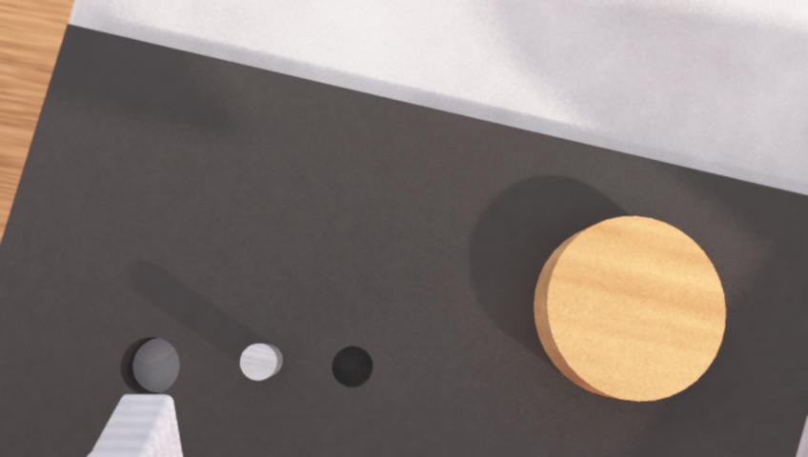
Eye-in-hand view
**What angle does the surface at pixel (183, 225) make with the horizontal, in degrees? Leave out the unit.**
0

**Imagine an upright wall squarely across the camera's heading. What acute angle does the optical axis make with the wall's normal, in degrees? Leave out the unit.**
80

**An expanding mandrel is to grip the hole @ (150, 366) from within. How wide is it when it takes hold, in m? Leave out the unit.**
0.013

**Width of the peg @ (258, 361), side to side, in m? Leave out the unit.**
0.007

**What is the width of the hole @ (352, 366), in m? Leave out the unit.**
0.009

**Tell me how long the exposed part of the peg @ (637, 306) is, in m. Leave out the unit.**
0.011

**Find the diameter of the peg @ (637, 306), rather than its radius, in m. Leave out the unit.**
0.042

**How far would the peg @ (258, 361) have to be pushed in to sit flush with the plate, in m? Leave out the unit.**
0.019

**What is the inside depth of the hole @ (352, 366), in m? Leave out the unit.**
0.006

